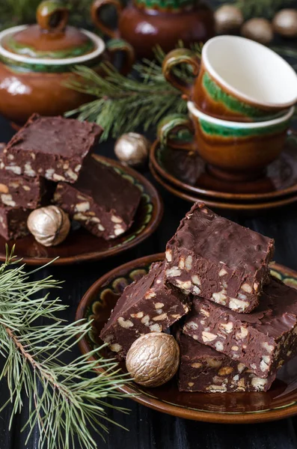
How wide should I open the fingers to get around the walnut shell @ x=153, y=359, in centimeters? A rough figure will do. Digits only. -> 4
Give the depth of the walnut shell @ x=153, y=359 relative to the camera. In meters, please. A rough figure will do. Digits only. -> 0.57
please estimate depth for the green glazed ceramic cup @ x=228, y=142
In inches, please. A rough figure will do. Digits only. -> 29
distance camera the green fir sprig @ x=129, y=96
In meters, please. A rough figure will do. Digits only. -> 0.87
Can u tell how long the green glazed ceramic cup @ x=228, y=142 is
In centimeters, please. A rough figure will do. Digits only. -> 10
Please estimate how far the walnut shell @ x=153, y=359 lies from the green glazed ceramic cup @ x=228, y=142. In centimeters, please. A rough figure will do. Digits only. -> 23
